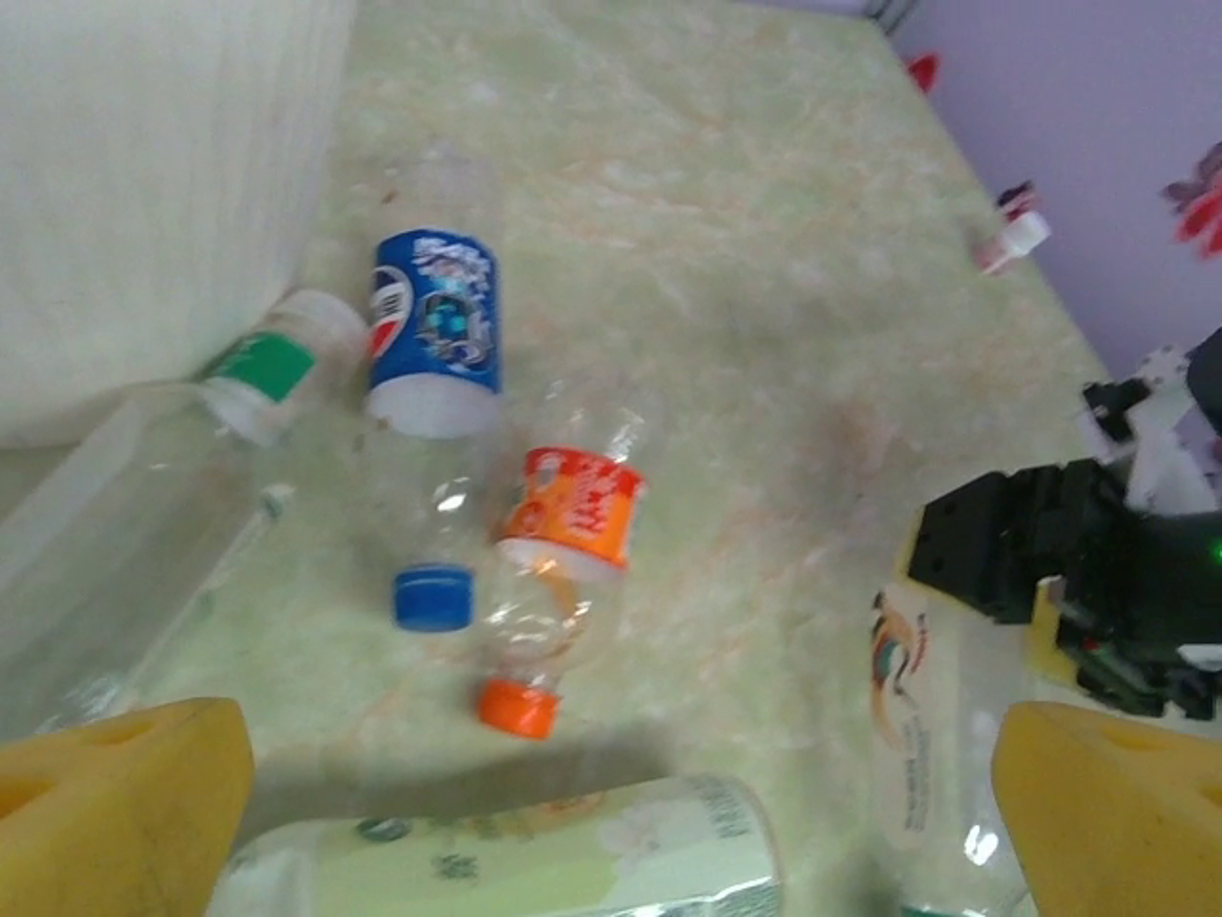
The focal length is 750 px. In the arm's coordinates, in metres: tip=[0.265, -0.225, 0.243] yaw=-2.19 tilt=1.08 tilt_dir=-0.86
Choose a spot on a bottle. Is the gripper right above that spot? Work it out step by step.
Bottle: pixel (676, 845)
Spot straight below the gripper: (371, 814)
Offset right in the picture ≈ 0.095 m
Offset up in the picture ≈ -0.008 m
Picture right, in the arm's axes = (cos(yaw), sin(yaw)) = (cos(-2.19), sin(-2.19)) = (-0.580, -0.814)
Picture up, in the arm's axes = (-sin(yaw), cos(yaw)) = (0.814, -0.580)
Move = offset right * picture right + offset up * picture up = 0.095 * (-0.580, -0.814) + (-0.008) * (0.814, -0.580) = (-0.062, -0.073) m
Goal = tip + move = (0.265, -0.225) + (-0.062, -0.073) = (0.203, -0.298) m
Length of the move = sqrt((-0.062)^2 + (-0.073)^2) = 0.096 m
Lined up (within 0.02 m)? 0.096 >= 0.02, so no
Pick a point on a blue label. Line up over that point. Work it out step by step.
Blue label: pixel (434, 277)
Spot straight below the gripper: (371, 814)
Offset right in the picture ≈ -0.017 m, after correcting for the viewing angle (in raw pixels, the point is right of the landing spot)
Offset up in the picture ≈ 0.204 m
Picture right, in the arm's axes = (cos(yaw), sin(yaw)) = (cos(-2.19), sin(-2.19)) = (-0.580, -0.814)
Picture up, in the arm's axes = (-sin(yaw), cos(yaw)) = (0.814, -0.580)
Move = offset right * picture right + offset up * picture up = -0.017 * (-0.580, -0.814) + 0.204 * (0.814, -0.580) = (0.176, -0.104) m
Goal = tip + move = (0.265, -0.225) + (0.176, -0.104) = (0.441, -0.329) m
Length of the move = sqrt(0.176^2 + (-0.104)^2) = 0.204 m
Lined up already (within 0.02 m)? 0.204 >= 0.02, so no
